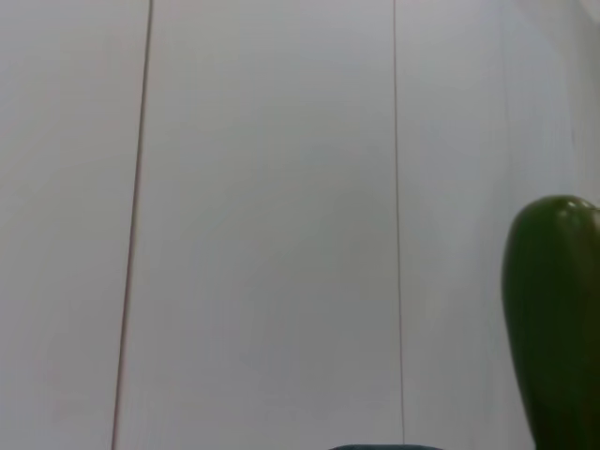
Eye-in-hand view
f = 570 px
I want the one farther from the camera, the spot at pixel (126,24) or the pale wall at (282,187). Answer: The pale wall at (282,187).
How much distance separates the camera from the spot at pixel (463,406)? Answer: 75.6 centimetres.
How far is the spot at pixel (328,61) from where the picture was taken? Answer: 65.2 centimetres.
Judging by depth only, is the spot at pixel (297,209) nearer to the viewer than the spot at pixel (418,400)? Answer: Yep.
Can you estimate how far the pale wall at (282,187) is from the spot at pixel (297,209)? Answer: 2.8 centimetres.
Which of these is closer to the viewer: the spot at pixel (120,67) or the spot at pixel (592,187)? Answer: The spot at pixel (120,67).
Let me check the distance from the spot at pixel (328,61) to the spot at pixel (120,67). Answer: 27.4 centimetres.
